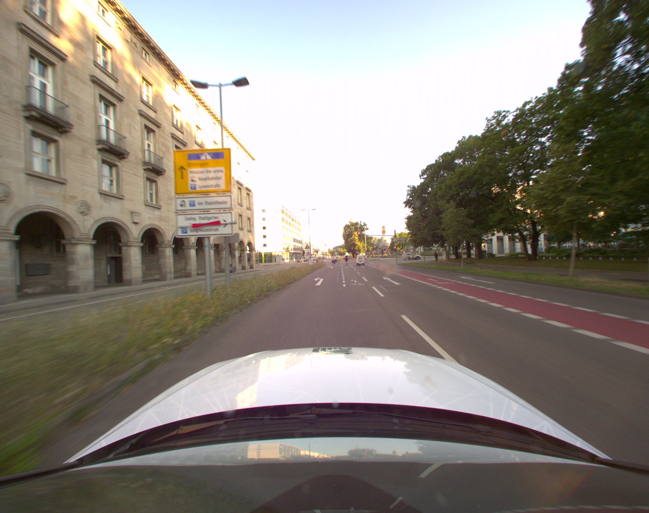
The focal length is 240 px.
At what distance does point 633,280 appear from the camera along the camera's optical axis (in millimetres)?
10740

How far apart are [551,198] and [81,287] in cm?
2671

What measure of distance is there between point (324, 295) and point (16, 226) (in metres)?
15.5

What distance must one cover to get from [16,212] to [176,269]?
1693 cm

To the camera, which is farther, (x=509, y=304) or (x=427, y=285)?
(x=427, y=285)

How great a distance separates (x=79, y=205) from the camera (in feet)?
48.4

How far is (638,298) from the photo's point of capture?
7.88 meters

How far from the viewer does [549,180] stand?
39.9 ft

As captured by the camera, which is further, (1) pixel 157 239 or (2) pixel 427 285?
(1) pixel 157 239

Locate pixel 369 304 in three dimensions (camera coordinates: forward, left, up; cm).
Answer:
(780, -129, -156)

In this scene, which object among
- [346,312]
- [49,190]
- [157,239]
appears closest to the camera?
[346,312]

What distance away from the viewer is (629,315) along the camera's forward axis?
5.80 meters

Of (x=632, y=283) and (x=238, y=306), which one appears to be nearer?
(x=238, y=306)

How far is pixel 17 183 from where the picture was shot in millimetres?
11917

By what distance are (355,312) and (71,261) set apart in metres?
21.9

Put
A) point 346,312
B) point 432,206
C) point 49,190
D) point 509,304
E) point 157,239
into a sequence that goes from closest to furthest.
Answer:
1. point 346,312
2. point 509,304
3. point 49,190
4. point 157,239
5. point 432,206

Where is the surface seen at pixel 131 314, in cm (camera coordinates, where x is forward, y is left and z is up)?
(430, 351, -103)

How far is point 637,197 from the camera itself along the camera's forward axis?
12.1m

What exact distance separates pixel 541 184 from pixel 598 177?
2077mm

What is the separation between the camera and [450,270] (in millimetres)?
21912

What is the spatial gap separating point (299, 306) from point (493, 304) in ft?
19.4

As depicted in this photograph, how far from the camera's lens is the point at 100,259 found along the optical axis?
19.4m

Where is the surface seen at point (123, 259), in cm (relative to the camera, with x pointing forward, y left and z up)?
(1819, 1541, -33)
